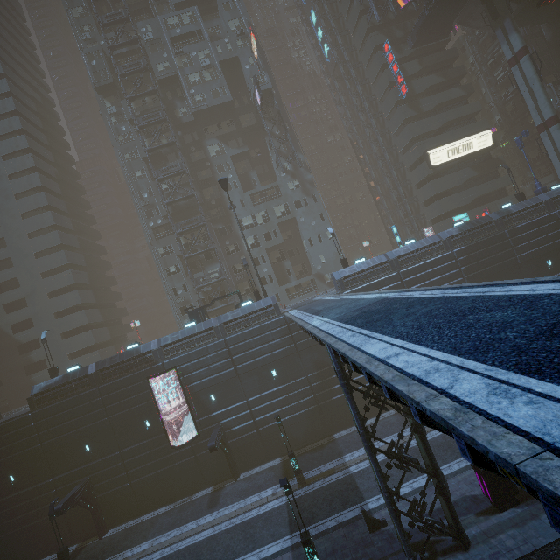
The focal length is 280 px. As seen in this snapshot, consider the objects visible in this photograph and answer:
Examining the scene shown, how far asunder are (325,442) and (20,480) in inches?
1058

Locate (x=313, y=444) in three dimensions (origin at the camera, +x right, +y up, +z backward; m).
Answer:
(3.08, -15.10, -25.64)

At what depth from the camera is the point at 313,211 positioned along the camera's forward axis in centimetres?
4212

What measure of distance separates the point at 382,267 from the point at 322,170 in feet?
158

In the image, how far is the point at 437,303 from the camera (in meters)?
7.98

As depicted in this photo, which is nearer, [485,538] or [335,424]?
[485,538]

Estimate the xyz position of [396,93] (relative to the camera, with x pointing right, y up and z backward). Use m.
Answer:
(17.29, 27.65, -41.44)

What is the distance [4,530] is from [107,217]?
61092 millimetres

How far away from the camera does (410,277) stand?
27.5m

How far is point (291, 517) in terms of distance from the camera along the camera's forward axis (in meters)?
18.4

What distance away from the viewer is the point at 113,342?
149ft

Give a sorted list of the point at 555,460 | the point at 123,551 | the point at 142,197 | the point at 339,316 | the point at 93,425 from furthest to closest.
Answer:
the point at 142,197 > the point at 93,425 > the point at 123,551 > the point at 339,316 > the point at 555,460

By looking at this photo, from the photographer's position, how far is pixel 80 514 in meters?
24.5

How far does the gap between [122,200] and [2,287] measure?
40.0 m

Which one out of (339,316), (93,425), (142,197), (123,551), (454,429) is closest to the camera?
(454,429)

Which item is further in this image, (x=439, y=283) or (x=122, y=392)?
(x=439, y=283)

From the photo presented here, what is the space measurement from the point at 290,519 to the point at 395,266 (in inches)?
878

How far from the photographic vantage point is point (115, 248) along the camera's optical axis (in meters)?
71.1

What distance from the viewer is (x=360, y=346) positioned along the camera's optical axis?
677 cm

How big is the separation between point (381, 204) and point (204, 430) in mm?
47546

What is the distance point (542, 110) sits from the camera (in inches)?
1320

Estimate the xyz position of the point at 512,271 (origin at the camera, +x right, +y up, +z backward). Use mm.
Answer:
(23516, 841, -28344)

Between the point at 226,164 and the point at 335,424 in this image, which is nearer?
the point at 335,424
